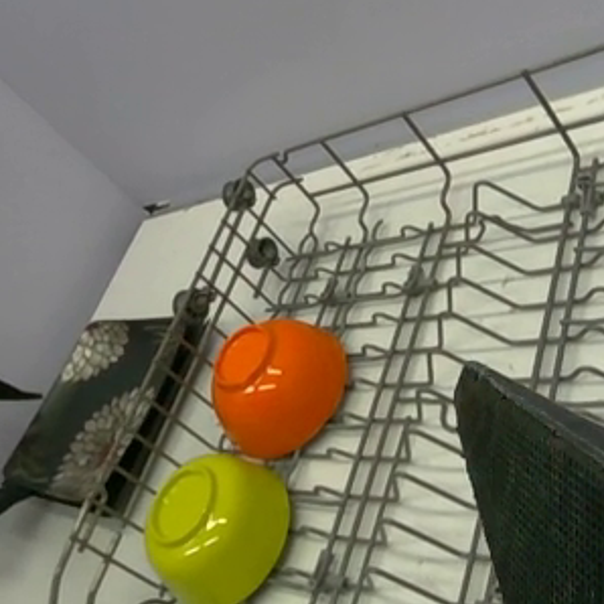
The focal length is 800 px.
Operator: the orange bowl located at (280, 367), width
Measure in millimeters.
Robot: roughly 97 millimeters
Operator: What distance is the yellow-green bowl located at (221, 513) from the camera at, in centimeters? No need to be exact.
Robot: roughly 53 centimeters
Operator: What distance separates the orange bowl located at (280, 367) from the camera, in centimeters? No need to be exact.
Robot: roughly 58 centimeters
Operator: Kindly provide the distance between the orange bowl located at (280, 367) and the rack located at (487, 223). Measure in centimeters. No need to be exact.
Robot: roughly 19 centimeters
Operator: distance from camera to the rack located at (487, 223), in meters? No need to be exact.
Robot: roughly 0.61 meters
